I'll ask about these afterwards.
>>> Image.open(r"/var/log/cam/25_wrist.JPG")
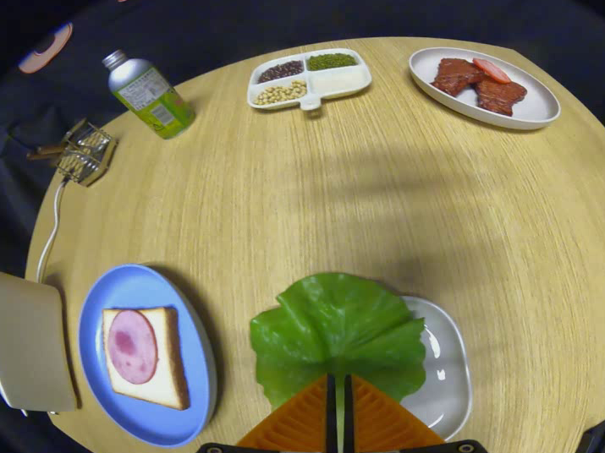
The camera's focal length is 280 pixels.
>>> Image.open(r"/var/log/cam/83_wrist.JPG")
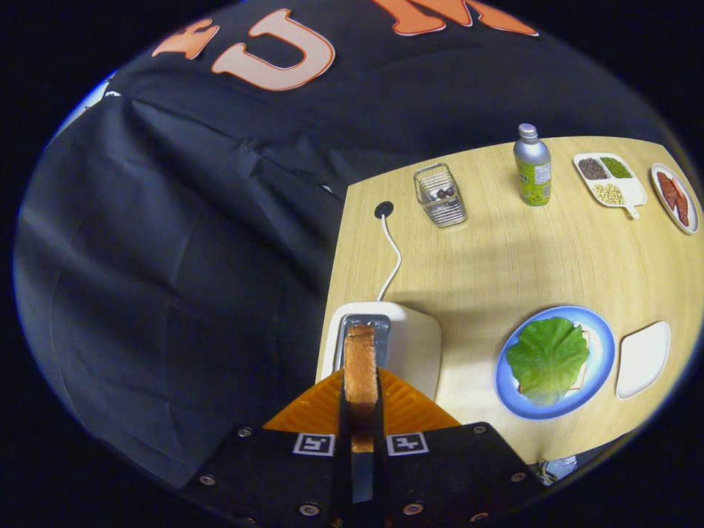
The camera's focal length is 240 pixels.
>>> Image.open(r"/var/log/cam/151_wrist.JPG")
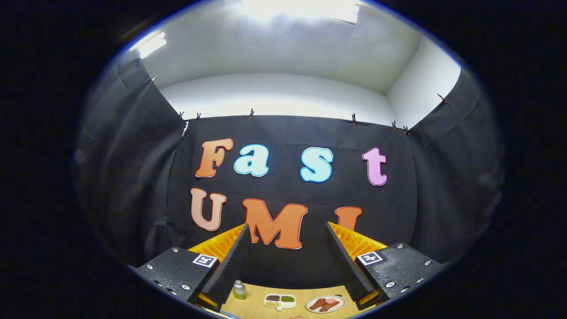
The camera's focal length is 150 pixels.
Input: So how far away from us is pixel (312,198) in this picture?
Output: Maybe 29.4 in.
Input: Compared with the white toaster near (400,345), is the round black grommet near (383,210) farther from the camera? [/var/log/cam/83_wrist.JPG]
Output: Yes
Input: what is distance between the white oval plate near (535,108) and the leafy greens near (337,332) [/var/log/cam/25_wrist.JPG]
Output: roughly 14.2 in
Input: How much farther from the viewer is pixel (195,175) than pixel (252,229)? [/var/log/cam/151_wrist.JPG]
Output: It's 7.0 in deeper.
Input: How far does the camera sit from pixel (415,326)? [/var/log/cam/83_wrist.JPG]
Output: Depth: 11.6 in.
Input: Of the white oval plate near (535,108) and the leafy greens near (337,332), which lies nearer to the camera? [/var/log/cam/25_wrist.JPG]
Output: It looks like the leafy greens is nearer.
